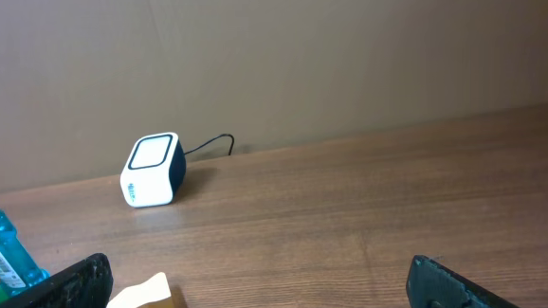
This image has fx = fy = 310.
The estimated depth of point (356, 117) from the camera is 61.4 cm.
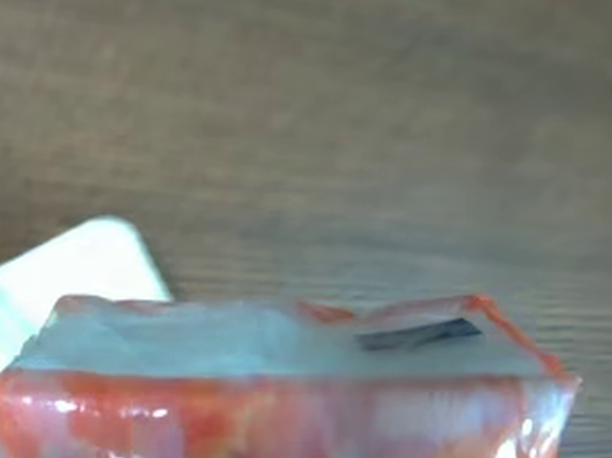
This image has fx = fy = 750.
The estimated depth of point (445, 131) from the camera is 21.7 cm.
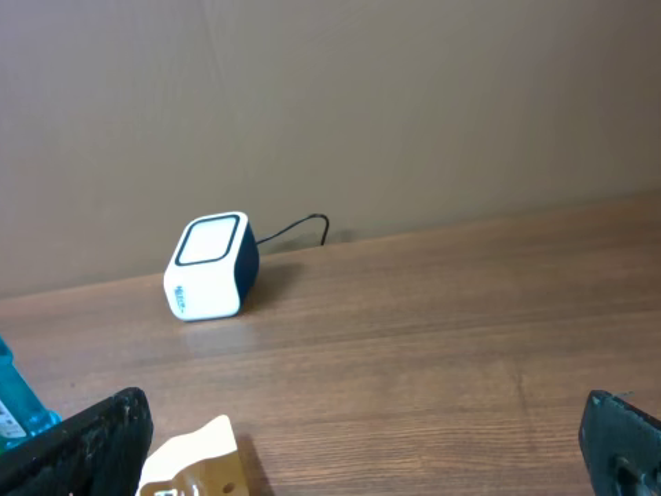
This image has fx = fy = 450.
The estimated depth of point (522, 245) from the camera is 51.2 cm.
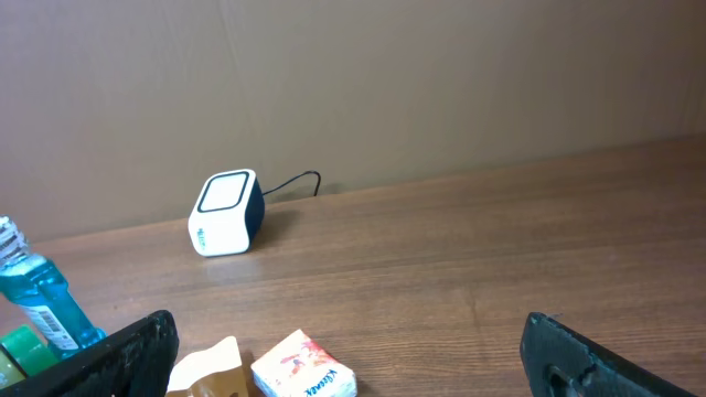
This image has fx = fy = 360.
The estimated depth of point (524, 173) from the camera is 56.1 cm.
